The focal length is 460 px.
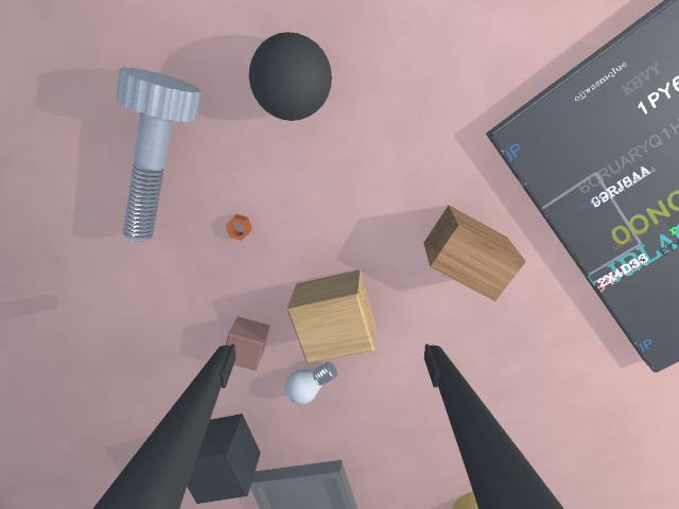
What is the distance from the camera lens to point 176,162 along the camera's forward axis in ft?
0.859

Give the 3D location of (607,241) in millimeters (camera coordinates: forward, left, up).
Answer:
(247, -145, 7)

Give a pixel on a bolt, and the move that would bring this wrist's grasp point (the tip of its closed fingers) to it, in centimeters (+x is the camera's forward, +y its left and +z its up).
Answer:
[152,139], offset (7.0, 9.2, 9.2)

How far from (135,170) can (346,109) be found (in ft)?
0.381

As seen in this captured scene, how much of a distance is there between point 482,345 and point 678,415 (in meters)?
0.141

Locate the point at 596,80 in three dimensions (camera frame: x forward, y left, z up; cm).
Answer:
(21.7, -12.2, 8.3)

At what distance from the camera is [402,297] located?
0.284 metres

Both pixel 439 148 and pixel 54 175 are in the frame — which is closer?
pixel 439 148

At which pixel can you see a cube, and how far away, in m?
[248,341], 0.279 m

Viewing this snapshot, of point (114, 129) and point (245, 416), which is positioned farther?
point (245, 416)

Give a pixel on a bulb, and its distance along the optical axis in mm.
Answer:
[309, 383], 293 mm

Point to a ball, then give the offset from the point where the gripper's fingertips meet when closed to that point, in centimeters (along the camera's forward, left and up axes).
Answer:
(290, 76), offset (4.1, 1.9, 11.3)

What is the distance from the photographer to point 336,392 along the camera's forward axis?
316 millimetres

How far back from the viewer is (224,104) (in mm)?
247

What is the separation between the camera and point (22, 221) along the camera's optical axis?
0.284 metres

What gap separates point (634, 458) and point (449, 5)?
31.9 cm

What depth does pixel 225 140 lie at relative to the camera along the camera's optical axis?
25.5 centimetres

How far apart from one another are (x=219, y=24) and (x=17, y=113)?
0.129 metres

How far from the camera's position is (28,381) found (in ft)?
1.093

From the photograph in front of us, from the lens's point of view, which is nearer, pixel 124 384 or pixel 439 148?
pixel 439 148

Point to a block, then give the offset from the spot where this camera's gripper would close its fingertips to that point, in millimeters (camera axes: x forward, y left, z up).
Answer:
(332, 317), offset (93, 1, -1)

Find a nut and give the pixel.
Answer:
(233,231)

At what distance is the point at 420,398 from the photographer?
31.2cm
